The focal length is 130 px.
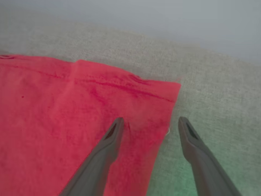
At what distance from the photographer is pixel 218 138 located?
4.20 inches

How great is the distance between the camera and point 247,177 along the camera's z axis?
103mm

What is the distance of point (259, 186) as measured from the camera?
101mm

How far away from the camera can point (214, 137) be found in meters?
0.106

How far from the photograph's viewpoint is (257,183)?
10.1 cm
